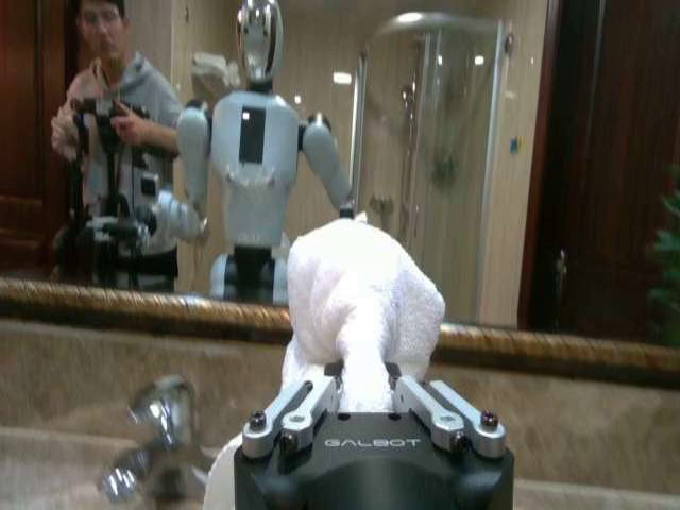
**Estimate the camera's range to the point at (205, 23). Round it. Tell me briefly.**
About 7 feet.

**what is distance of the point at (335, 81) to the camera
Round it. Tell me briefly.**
Roughly 8 feet from the viewpoint.

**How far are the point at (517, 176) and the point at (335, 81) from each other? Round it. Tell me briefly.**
About 5 feet.

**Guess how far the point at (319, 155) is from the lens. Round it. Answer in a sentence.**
I'd estimate 4 feet.

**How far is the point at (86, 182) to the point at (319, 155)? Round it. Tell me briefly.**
Roughly 3 feet in a straight line.

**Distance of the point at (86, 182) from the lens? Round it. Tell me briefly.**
Somewhere near 4 feet.

